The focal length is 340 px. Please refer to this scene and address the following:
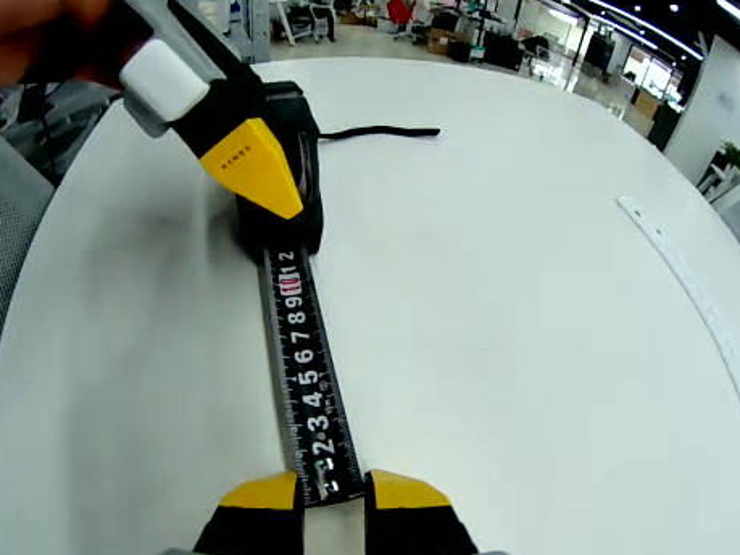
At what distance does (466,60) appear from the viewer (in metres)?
3.598

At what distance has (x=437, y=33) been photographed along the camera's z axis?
3568 mm

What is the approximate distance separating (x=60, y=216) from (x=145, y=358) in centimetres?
19.1

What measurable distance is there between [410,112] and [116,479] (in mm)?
407

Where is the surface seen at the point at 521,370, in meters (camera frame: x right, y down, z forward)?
(0.079, 0.046, 0.160)

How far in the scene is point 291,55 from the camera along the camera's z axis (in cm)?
298.5

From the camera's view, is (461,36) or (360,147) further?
(461,36)

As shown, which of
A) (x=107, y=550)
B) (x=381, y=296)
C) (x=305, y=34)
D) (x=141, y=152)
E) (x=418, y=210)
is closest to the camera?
(x=107, y=550)

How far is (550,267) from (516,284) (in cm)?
4.1

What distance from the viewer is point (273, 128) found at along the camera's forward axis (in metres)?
0.147

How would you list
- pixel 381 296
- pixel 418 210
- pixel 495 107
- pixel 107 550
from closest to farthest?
pixel 107 550
pixel 381 296
pixel 418 210
pixel 495 107

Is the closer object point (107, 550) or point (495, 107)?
point (107, 550)

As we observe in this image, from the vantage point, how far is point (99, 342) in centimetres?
13.7

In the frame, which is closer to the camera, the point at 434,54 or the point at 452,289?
the point at 452,289

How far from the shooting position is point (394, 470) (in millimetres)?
122

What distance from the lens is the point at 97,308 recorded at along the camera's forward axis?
0.492ft

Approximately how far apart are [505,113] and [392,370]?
0.426 meters

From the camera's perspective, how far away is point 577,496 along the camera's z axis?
0.117 m

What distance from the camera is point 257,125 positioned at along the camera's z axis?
0.407 ft

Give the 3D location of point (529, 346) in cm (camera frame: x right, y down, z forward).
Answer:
(8.8, 3.5, 17.0)

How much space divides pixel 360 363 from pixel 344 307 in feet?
0.105

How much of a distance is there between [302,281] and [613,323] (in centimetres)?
20.6

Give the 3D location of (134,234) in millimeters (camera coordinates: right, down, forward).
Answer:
(-158, -33, 190)
